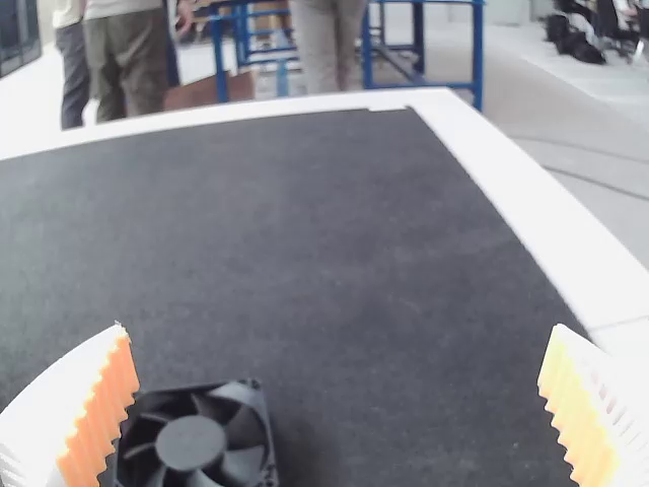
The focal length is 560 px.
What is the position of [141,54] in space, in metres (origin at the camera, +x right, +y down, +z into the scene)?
(-0.772, -0.816, 2.008)

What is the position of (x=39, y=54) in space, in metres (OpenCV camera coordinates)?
(-4.858, -3.342, 7.433)

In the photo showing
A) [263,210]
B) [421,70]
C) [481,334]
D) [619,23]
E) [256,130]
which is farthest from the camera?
[619,23]

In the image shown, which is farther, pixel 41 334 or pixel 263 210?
pixel 263 210

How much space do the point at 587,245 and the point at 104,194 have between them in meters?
0.605

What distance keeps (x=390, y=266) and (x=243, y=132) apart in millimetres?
470

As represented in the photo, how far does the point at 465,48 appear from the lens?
590.7 centimetres

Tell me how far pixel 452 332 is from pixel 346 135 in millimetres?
483

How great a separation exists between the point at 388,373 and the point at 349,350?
3.8 centimetres

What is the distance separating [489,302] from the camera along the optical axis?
44.9cm

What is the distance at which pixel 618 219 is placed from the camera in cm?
233.8

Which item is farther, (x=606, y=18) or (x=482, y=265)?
(x=606, y=18)

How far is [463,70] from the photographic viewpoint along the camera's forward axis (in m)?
4.838

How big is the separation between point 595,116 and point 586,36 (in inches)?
126.16

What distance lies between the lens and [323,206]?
62.1cm

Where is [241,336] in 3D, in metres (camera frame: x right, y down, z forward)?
(-0.070, 0.063, 0.428)

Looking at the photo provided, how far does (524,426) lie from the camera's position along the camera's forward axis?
0.328 m

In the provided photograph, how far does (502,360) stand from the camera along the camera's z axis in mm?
387

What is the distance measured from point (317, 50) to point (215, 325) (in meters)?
2.004

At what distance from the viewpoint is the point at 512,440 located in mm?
319

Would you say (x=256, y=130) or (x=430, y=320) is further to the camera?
(x=256, y=130)

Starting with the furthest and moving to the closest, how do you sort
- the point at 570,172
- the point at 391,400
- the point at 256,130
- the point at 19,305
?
1. the point at 570,172
2. the point at 256,130
3. the point at 19,305
4. the point at 391,400

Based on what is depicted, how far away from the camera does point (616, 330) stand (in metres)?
0.425
